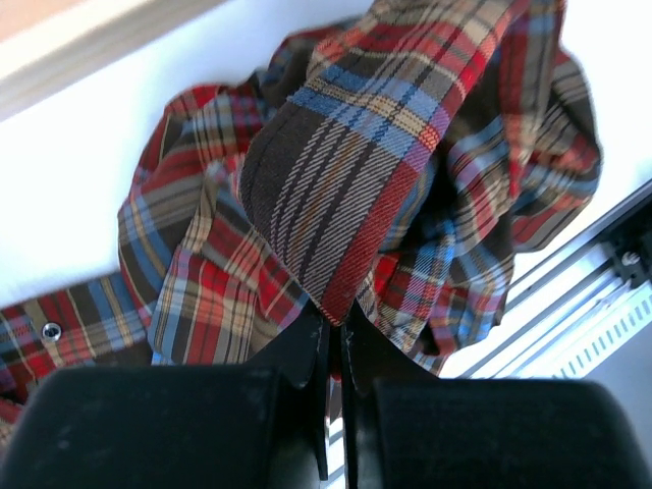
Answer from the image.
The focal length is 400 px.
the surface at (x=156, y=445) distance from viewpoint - 3 cm
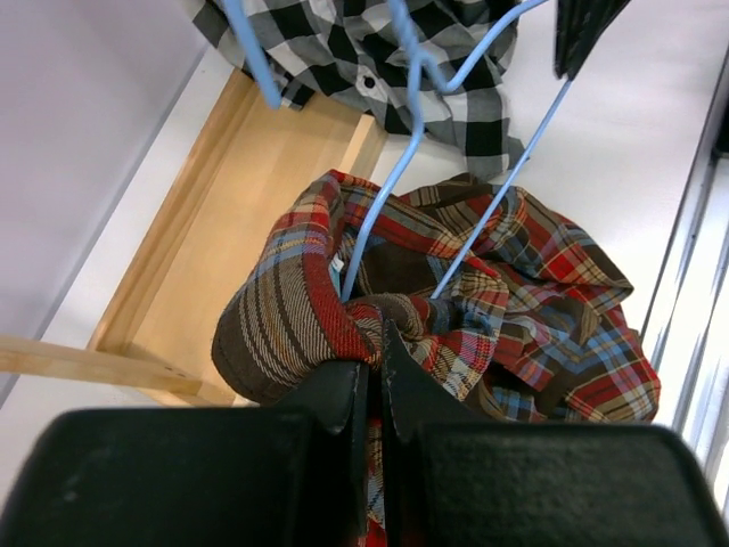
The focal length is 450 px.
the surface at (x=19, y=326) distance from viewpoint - 63 cm
